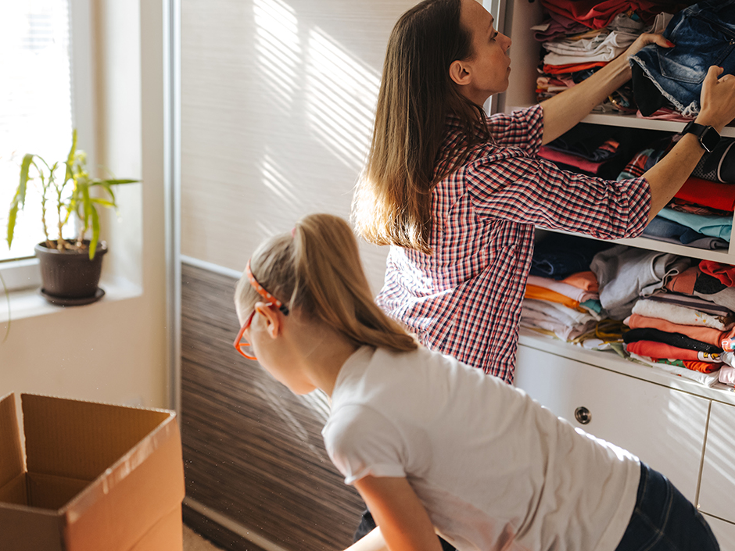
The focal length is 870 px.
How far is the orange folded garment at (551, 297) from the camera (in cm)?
187.6
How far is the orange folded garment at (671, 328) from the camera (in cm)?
168.5
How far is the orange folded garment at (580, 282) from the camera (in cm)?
182.3
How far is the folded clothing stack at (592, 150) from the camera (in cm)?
181.9
